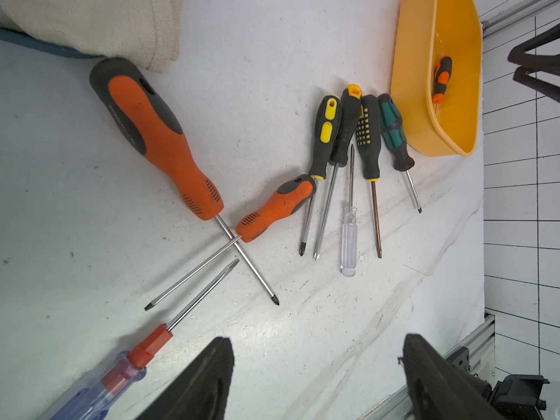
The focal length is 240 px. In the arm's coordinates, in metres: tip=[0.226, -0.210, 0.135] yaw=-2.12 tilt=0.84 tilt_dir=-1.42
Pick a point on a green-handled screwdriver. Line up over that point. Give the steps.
Green-handled screwdriver: at (391, 118)
Where the gripper would land: (218, 287)
Offset right in the picture ≈ 0.205 m
Offset up in the picture ≈ 0.164 m
Picture right, in the arm's axes = (cos(yaw), sin(yaw)) = (cos(-2.12), sin(-2.12)) = (-0.522, -0.853)
Picture up, in the arm's axes = (-sin(yaw), cos(yaw)) = (0.853, -0.522)
Move = offset right * picture right + offset up * picture up = 0.205 * (-0.522, -0.853) + 0.164 * (0.853, -0.522) = (0.033, -0.260) m
Goal = tip + move = (0.226, -0.210) + (0.033, -0.260) = (0.259, -0.470) m
Distance to move = sqrt(0.033^2 + (-0.260)^2) = 0.262 m
Already lined up (within 0.02 m)? 0.262 >= 0.02, so no
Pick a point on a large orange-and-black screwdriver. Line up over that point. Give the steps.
Large orange-and-black screwdriver: at (146, 121)
Where the gripper would land: (218, 287)
Offset right in the picture ≈ -0.047 m
Offset up in the picture ≈ 0.100 m
Picture right, in the arm's axes = (cos(yaw), sin(yaw)) = (cos(-2.12), sin(-2.12)) = (-0.522, -0.853)
Picture up, in the arm's axes = (-sin(yaw), cos(yaw)) = (0.853, -0.522)
Move = offset right * picture right + offset up * picture up = -0.047 * (-0.522, -0.853) + 0.100 * (0.853, -0.522) = (0.110, -0.012) m
Goal = tip + move = (0.226, -0.210) + (0.110, -0.012) = (0.336, -0.222) m
Distance to move = sqrt(0.110^2 + (-0.012)^2) = 0.111 m
Already lined up (within 0.02 m)? 0.111 >= 0.02, so no
